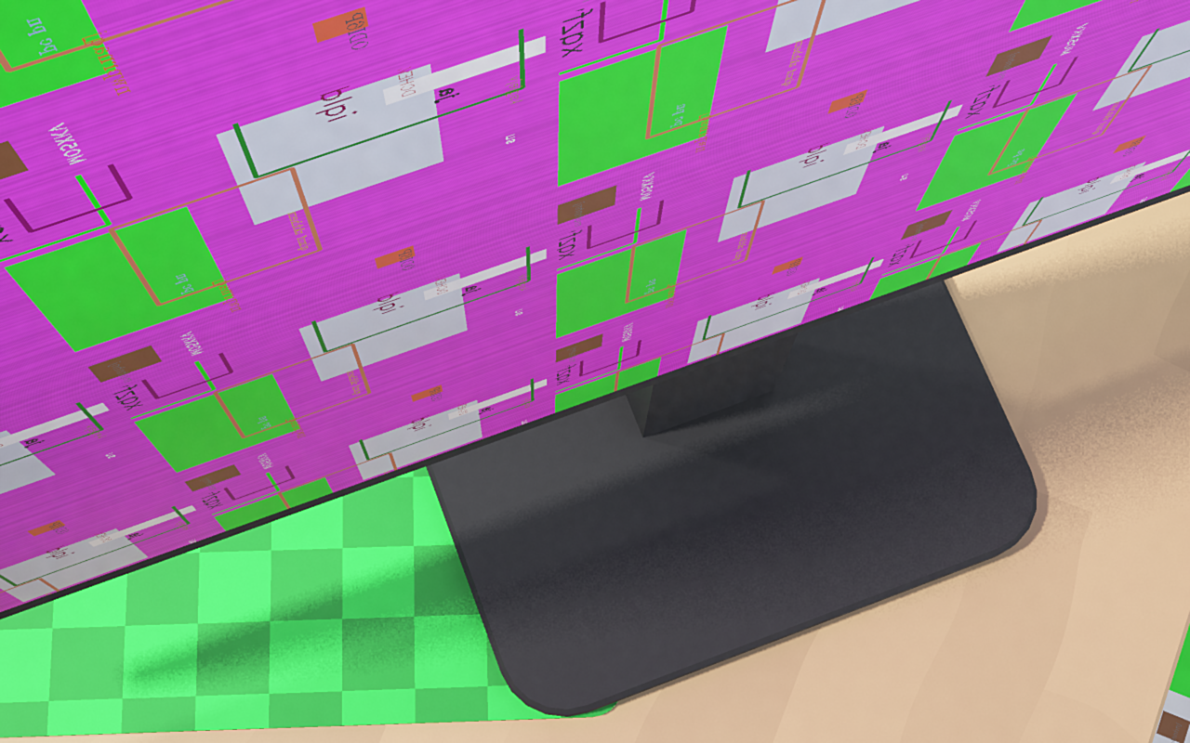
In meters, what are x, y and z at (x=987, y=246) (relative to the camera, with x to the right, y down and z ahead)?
(0.127, -0.040, 0.585)

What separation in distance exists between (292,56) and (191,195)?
47 mm

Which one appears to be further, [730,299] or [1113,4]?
[730,299]

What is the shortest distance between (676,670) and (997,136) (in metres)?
0.274

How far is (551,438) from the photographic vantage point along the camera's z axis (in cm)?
70.3

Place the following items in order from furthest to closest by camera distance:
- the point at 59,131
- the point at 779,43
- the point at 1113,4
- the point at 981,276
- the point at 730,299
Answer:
the point at 981,276 > the point at 730,299 > the point at 1113,4 > the point at 779,43 > the point at 59,131

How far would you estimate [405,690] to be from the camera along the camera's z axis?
683 mm

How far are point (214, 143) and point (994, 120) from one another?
227 mm

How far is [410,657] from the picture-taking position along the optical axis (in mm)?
687

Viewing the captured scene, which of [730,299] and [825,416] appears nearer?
[730,299]

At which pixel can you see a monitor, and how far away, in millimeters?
(543,266), 445 millimeters

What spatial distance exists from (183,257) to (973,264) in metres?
0.318

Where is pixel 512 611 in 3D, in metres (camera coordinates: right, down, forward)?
(-0.031, 0.091, 0.683)

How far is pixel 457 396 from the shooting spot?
522 mm

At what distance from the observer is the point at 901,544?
2.276 feet

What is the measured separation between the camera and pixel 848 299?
582 mm

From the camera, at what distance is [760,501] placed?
2.288ft

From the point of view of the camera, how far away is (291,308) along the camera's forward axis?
40.9 cm
